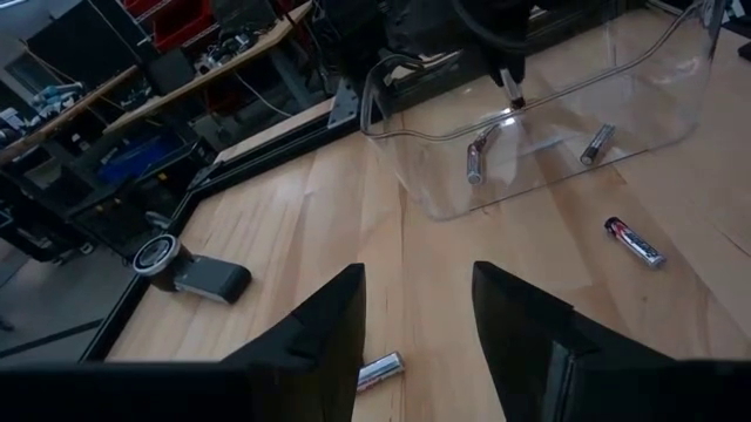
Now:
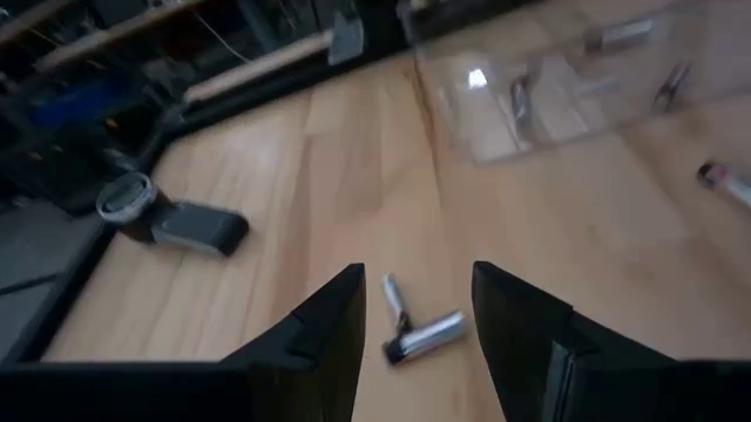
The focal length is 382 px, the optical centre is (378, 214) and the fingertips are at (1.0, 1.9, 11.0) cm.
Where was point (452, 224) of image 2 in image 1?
[408, 274]
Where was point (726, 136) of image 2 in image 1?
[634, 194]
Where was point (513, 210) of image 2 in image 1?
[457, 261]
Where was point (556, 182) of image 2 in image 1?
[494, 235]
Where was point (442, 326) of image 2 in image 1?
[384, 363]
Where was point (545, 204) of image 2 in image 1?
[482, 255]
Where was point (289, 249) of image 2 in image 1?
[280, 297]
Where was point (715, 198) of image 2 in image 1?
[618, 248]
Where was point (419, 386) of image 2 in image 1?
[367, 413]
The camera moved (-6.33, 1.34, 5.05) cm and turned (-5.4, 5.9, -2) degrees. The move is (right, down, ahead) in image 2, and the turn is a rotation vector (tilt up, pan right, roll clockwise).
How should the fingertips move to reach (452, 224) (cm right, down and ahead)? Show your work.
Same point in image 1: (408, 274)
Lens distortion: small
Without the rotation = (408, 274) rotated by (5.4, -5.9, 2) degrees = (367, 238)
Parallax in x = 367 - 452 = -85 px
Pixels from centre = 367 - 378 = -11 px
Depth = (focal length * move right - pixels from centre * move ahead) / parallax = (382 * (-6.33) - (-11) * 5.05) / (-85) = (-2418.06 - (-55.55)) / (-85) = -2362.51 / (-85) = 27.8 cm
Right of the camera = (x - centre x) * depth / focal length = (452 - 378) * 27.8 / 382 = 5.4 cm
Down from the camera = (y - centre y) * depth / focal length = (224 - 214) * 27.8 / 382 = 0.7 cm
From the fingertips = (right, down, depth) - fingertips = (5.4, 0.7, 27.8) - (1.0, 1.9, 11.0) = (4.4, -1.2, 16.8) cm
If I closed now, would that point be between the fingertips? no
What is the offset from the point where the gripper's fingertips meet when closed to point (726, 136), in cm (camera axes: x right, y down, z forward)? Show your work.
Same point in image 1: (634, 194)
Lens distortion: small
Without the rotation = (634, 194) rotated by (5.4, -5.9, 2) degrees = (583, 168)
Parallax in x = 583 - 726 = -143 px
Pixels from centre = 583 - 378 = 205 px
Depth = (focal length * move right - pixels from centre * move ahead) / parallax = (382 * (-6.33) - 205 * 5.05) / (-143) = (-2418.06 - 1035.25) / (-143) = -3453.31 / (-143) = 24.1 cm
Right of the camera: about 22.3 cm
Down from the camera: about -5.0 cm
From the fingertips = (right, down, depth) - fingertips = (22.3, -5.0, 24.1) - (1.0, 1.9, 11.0) = (21.3, -6.9, 13.1) cm
If I closed now, would that point be between the fingertips? no
